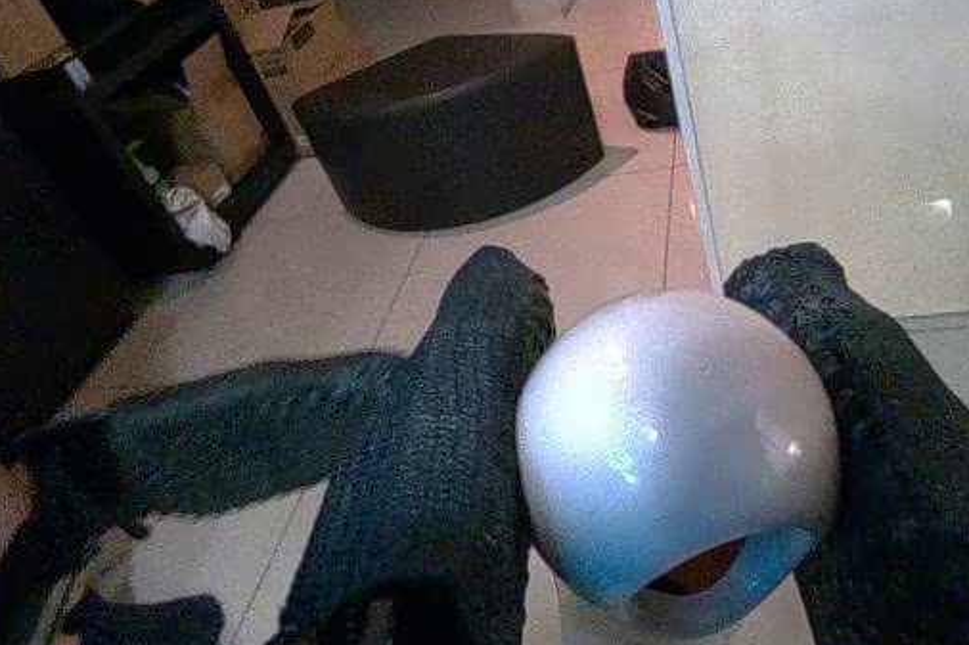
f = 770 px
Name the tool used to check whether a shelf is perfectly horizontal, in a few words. A spirit level
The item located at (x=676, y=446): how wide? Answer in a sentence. The item located at (x=676, y=446) measures 0.029 m across.
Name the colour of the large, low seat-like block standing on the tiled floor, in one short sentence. It is black.
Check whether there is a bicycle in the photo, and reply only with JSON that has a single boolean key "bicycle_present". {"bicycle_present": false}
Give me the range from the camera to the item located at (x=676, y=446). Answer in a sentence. The camera is separated from the item located at (x=676, y=446) by 0.062 m.
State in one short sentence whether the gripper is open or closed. The gripper is open, with its two dark fingers spread apart.
